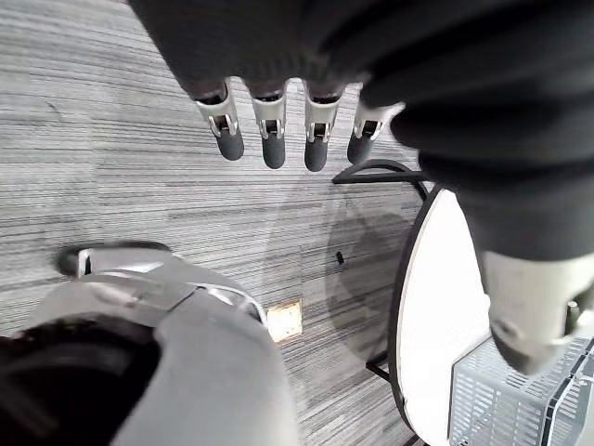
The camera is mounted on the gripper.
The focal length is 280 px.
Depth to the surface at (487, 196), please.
Around 7.2 cm
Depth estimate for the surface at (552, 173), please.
Around 6.0 cm
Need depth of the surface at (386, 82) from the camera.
Around 7.0 cm
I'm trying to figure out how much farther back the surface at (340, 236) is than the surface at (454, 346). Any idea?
Around 21.5 cm
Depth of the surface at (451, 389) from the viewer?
Around 62.2 cm
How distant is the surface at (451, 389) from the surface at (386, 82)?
Around 74.0 cm
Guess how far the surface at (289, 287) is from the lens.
Around 72.5 cm
